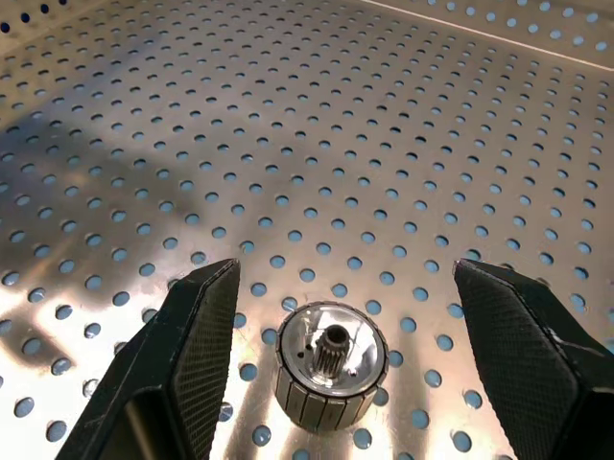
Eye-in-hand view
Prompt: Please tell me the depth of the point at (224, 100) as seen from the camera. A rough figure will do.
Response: The depth of the point at (224, 100) is 9 in.

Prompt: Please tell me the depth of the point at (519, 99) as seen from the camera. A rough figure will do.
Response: The depth of the point at (519, 99) is 10 in.

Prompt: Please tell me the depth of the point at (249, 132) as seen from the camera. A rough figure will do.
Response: The depth of the point at (249, 132) is 8 in.

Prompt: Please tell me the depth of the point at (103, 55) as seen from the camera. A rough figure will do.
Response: The depth of the point at (103, 55) is 10 in.

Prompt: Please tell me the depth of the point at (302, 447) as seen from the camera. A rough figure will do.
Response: The depth of the point at (302, 447) is 5 in.

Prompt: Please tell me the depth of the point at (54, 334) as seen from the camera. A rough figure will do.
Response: The depth of the point at (54, 334) is 6 in.

